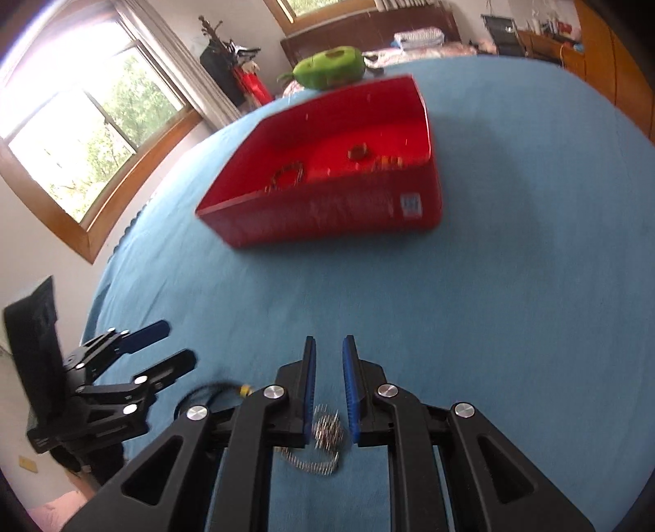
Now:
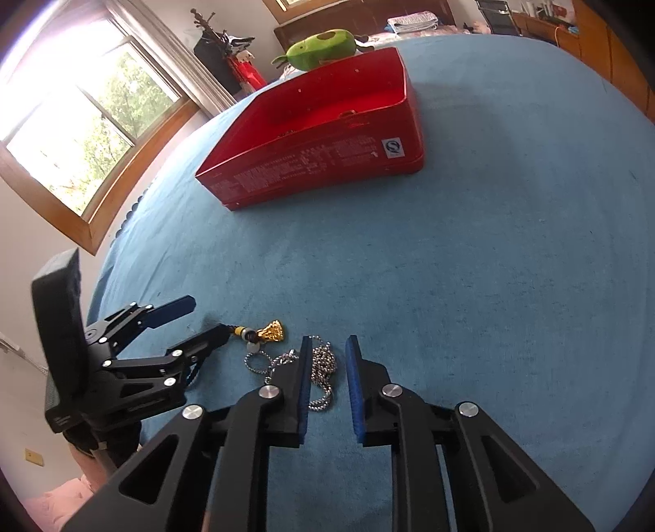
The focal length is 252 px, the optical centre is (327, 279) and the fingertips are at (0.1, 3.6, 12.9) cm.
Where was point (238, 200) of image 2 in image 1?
[240, 240]
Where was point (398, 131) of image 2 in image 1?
[418, 186]
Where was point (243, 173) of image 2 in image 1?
[245, 215]
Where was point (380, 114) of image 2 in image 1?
[402, 171]
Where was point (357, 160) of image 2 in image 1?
[371, 215]
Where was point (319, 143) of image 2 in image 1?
[331, 194]
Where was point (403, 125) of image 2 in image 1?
[425, 181]
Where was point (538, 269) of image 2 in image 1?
[547, 345]
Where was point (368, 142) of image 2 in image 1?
[384, 197]
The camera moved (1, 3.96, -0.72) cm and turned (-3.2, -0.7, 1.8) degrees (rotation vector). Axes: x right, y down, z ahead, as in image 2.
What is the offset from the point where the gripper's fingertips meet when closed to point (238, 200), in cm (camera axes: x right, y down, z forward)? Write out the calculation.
Same point in image 1: (240, 240)
Lens distortion: too large to triangulate
Depth ~ 28.3 cm
Right of the camera ~ -10.8 cm
Down from the camera ~ -9.6 cm
From the fingertips = (right, down, depth) - fingertips = (-10.8, -9.6, 28.3) - (0.1, 3.6, 12.9) = (-10.9, -13.2, 15.4) cm
Would the fingertips close on that exact spot? no
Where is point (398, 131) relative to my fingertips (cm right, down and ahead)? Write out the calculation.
Same point in image 1: (418, 186)
Lens distortion: too large to triangulate
Depth ~ 16.7 cm
Right of the camera ~ 5.5 cm
Down from the camera ~ -11.6 cm
From the fingertips = (right, down, depth) - fingertips = (5.5, -11.6, 16.7) - (0.1, 3.6, 12.9) = (5.4, -15.2, 3.8) cm
Would the fingertips close on that exact spot? no
